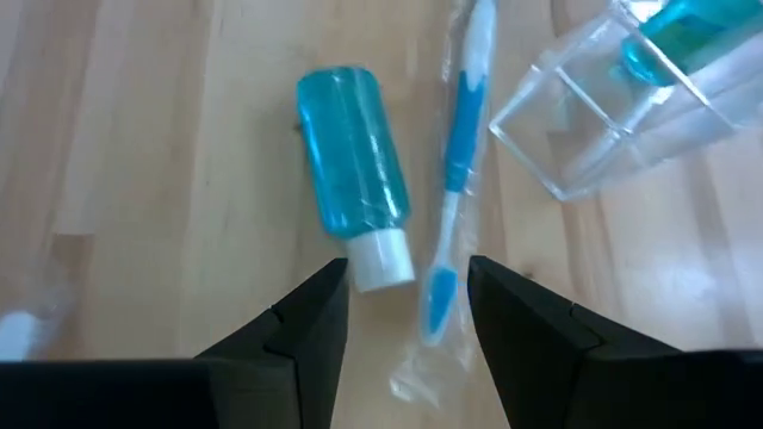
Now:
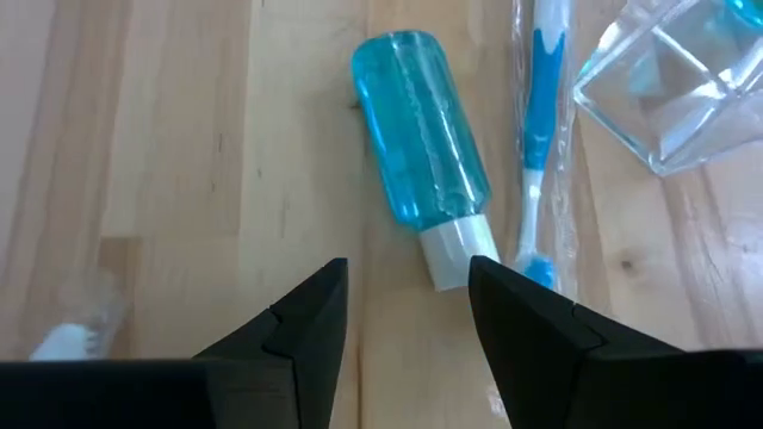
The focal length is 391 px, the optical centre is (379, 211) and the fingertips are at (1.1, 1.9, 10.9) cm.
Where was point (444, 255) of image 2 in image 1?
[365, 262]
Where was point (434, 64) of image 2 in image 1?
[369, 97]
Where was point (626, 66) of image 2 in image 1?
[537, 105]
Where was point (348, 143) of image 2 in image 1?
[289, 160]
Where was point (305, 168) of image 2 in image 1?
[249, 180]
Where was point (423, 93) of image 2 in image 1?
[358, 122]
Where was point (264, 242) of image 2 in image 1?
[205, 245]
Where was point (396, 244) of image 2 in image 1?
[325, 249]
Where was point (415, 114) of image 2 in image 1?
[349, 140]
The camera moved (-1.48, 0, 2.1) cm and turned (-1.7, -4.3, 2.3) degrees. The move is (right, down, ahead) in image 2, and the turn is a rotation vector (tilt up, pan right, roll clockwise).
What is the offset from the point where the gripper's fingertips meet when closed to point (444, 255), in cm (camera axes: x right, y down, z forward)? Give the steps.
Same point in image 1: (365, 262)
Lens distortion: small
With the camera's turn undone = (365, 262) rotated by (1.7, 4.3, -2.3) degrees = (396, 250)
Shift in x = 396 - 444 = -48 px
Pixels from centre = 396 - 379 = 17 px
Depth = (focal length * move right - pixels from centre * move ahead) / shift = (391 * (-1.48) - 17 * 2.1) / (-48) = (-578.68 - 35.7) / (-48) = -614.38 / (-48) = 12.8 cm
Right of the camera = (x - centre x) * depth / focal length = (444 - 379) * 12.8 / 391 = 2.1 cm
Down from the camera = (y - centre y) * depth / focal length = (255 - 211) * 12.8 / 391 = 1.4 cm
From the fingertips = (right, down, depth) - fingertips = (2.1, 1.4, 12.8) - (1.1, 1.9, 10.9) = (1.0, -0.5, 1.9) cm
If I closed now, would that point be between the fingertips? no
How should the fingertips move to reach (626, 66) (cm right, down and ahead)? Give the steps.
Same point in image 1: (537, 105)
Lens distortion: small
With the camera's turn undone = (537, 105) rotated by (1.7, 4.3, -2.3) degrees = (569, 81)
Shift in x = 569 - 626 = -57 px
Pixels from centre = 569 - 379 = 190 px
Depth = (focal length * move right - pixels from centre * move ahead) / shift = (391 * (-1.48) - 190 * 2.1) / (-57) = (-578.68 - 399) / (-57) = -977.68 / (-57) = 17.2 cm
Right of the camera ≈ 11.0 cm
Down from the camera ≈ -6.5 cm
From the fingertips = (right, down, depth) - fingertips = (11.0, -6.5, 17.2) - (1.1, 1.9, 10.9) = (9.9, -8.4, 6.3) cm
If I closed now, would that point be between the fingertips? no
